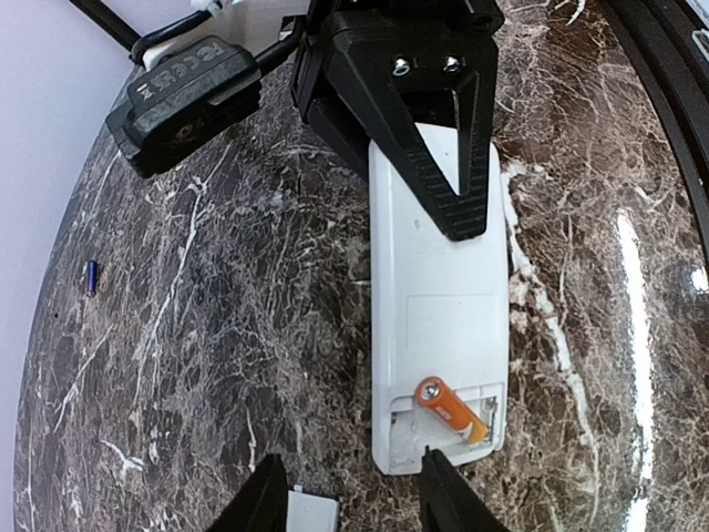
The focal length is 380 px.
Which one is closer up, the point at (255, 44) or the point at (347, 279)?

the point at (255, 44)

Could you estimate how far the point at (105, 265) is from the camera?

about 34.6 centimeters

From where this photo was taken, how far away is the point at (50, 458)?

about 29.9 centimeters

Find which of the point at (351, 220) and the point at (407, 149) lies farther from the camera.

the point at (351, 220)

How far away does the point at (185, 335) sit from the point where this was shot?

about 25.0 centimeters

